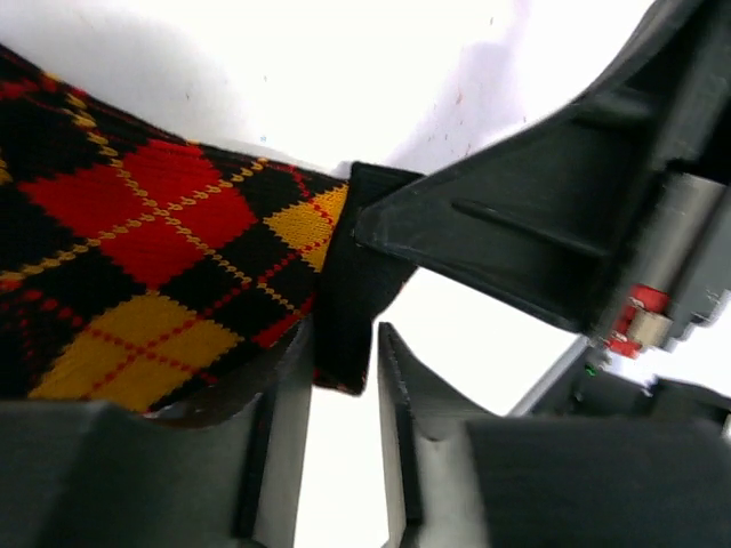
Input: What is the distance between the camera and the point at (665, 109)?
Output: Approximately 4.4 in.
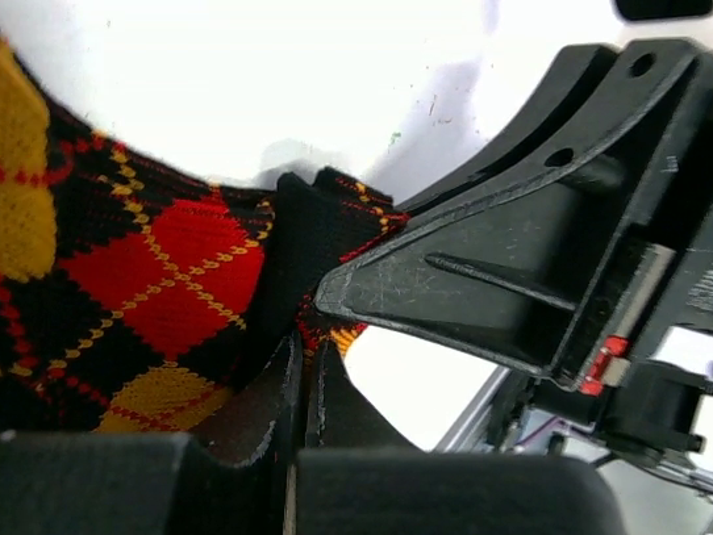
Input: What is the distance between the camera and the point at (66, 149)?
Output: Approximately 3.8 in.
